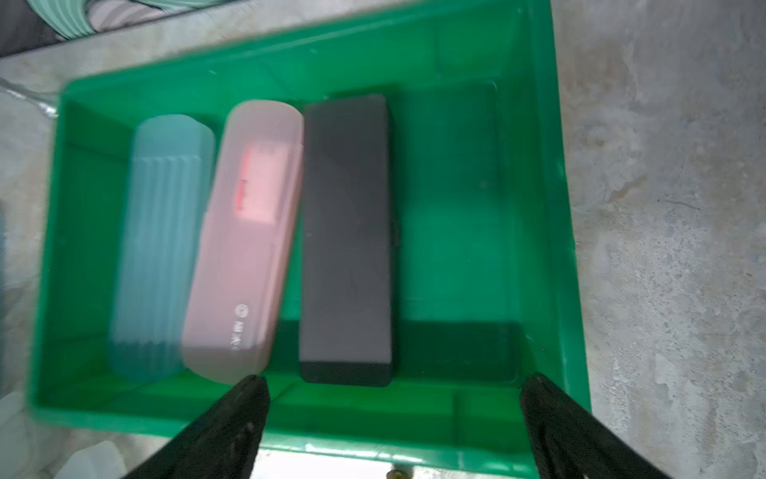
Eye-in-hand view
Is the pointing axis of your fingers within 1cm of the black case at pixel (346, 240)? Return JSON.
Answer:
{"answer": false}
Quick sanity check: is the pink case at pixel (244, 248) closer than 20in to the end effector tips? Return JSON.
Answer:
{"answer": true}
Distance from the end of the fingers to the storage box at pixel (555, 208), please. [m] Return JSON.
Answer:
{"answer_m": 0.110}
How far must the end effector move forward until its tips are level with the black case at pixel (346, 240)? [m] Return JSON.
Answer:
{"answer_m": 0.109}
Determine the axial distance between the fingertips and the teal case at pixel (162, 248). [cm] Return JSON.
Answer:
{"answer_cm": 14.8}
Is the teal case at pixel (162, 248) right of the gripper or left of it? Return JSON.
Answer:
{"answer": "left"}
